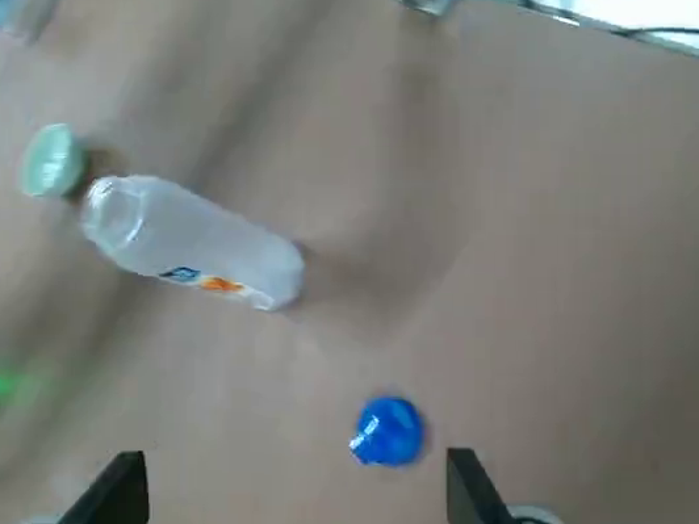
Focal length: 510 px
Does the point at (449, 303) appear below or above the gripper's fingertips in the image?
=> above
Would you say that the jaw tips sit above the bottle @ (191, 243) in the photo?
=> no
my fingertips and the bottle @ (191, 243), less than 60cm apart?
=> yes
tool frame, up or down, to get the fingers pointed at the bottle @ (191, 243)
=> up
